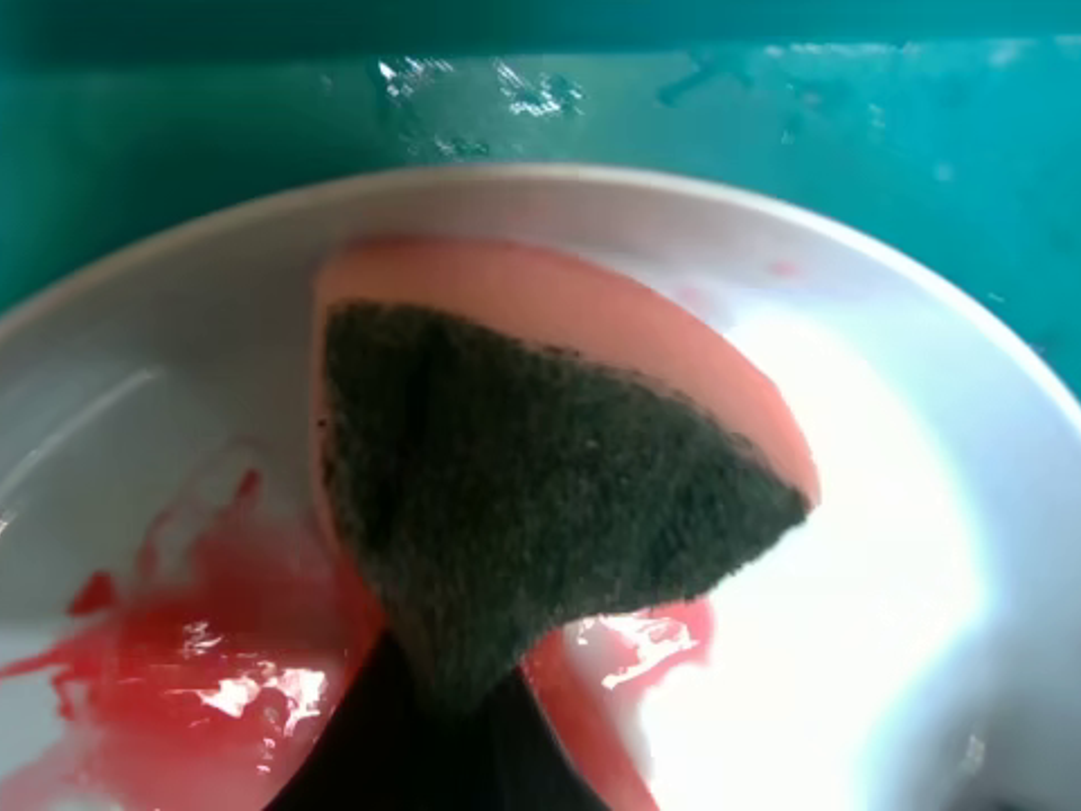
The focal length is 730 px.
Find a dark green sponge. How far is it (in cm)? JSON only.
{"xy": [552, 498], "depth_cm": 7.6}
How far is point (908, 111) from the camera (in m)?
0.09
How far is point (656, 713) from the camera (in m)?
0.11
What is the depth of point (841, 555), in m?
0.10
